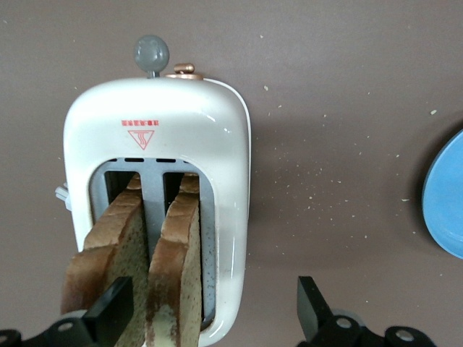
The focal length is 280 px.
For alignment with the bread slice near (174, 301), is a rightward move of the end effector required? no
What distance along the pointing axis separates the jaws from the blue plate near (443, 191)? around 18.1 cm
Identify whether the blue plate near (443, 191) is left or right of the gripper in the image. right
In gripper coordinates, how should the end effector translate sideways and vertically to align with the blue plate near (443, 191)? right by 26.7 cm; up by 2.8 cm
